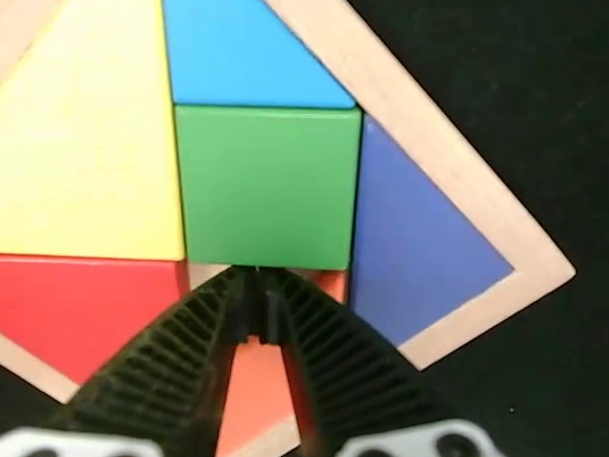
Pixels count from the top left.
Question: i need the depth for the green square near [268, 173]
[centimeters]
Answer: 11.5 centimeters.

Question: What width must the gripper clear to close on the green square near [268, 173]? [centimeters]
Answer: 3.9 centimeters or so.

